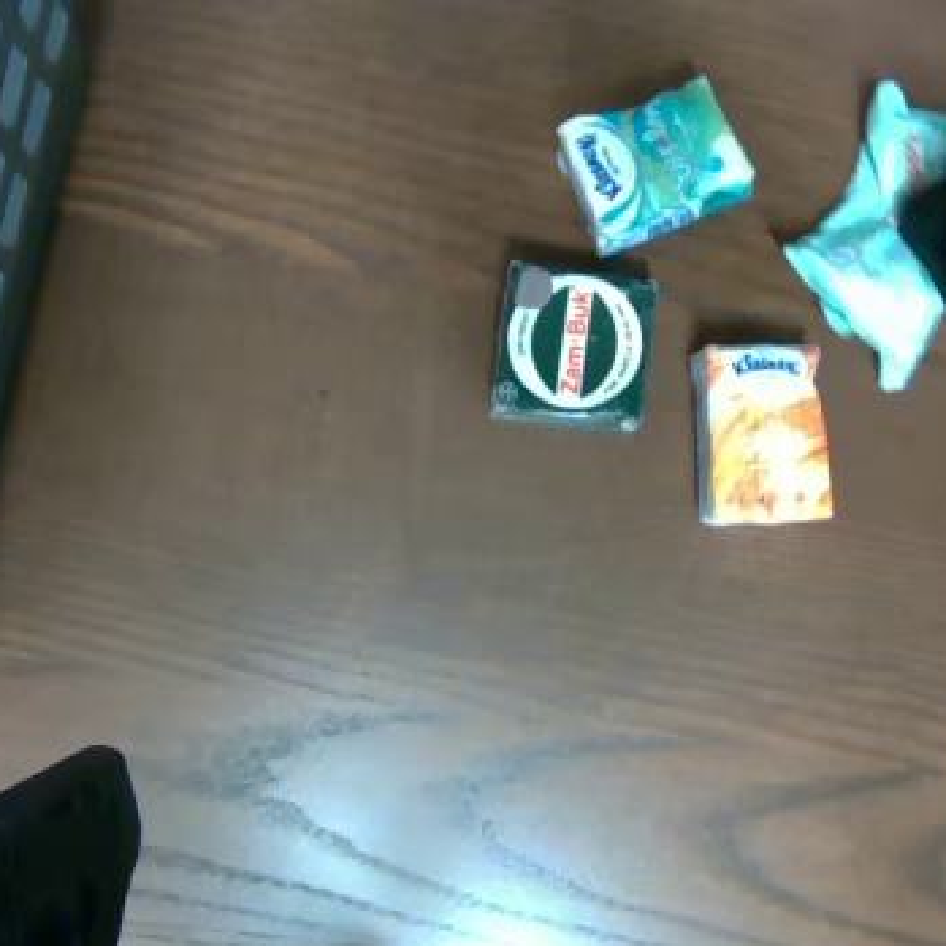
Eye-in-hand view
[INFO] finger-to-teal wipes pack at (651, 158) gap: 12 inches
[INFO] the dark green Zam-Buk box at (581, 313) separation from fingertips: 11 inches
